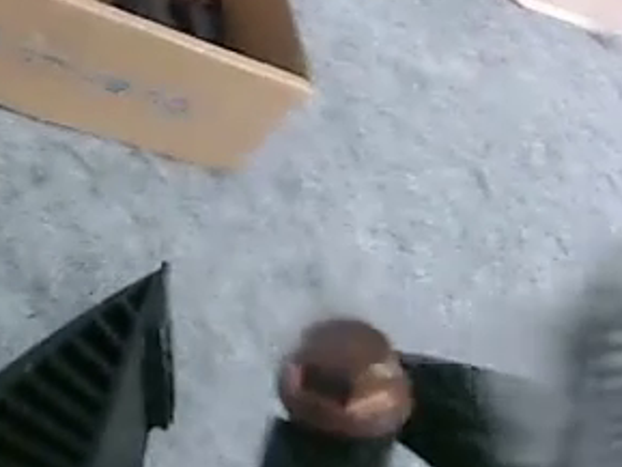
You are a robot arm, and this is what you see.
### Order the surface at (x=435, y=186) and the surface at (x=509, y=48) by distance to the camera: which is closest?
That would be the surface at (x=435, y=186).

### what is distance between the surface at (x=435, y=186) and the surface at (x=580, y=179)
Somewhere around 12.9cm.

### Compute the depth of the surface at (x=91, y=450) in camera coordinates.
The camera is 10.3cm from the surface at (x=91, y=450).

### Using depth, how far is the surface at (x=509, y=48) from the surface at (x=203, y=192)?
Roughly 30.7cm.

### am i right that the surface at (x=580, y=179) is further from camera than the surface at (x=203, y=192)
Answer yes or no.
yes

